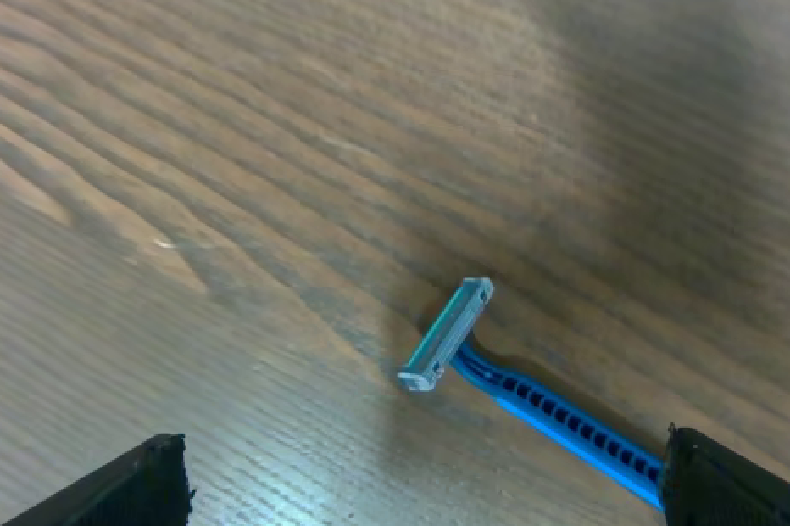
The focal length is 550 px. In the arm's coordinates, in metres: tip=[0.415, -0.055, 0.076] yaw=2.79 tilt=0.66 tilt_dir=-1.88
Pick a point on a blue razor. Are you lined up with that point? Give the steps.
Blue razor: pixel (522, 396)
Where the gripper would land if lowered vertically: (417, 425)
Error right in the image ≈ 0.033 m
Error up in the image ≈ 0.010 m
Image right, in the arm's axes = (cos(yaw), sin(yaw)) = (cos(2.79), sin(2.79)) = (-0.939, 0.344)
Image up, in the arm's axes = (-sin(yaw), cos(yaw)) = (-0.344, -0.939)
Move = error right * image right + error up * image up = 0.033 * (-0.939, 0.344) + 0.010 * (-0.344, -0.939) = (-0.034, 0.002) m
Goal = tip + move = (0.415, -0.055) + (-0.034, 0.002) = (0.381, -0.053) m
Length of the move = sqrt((-0.034)^2 + 0.002^2) = 0.034 m
Lined up (within 0.02 m)? 0.034 >= 0.02, so no
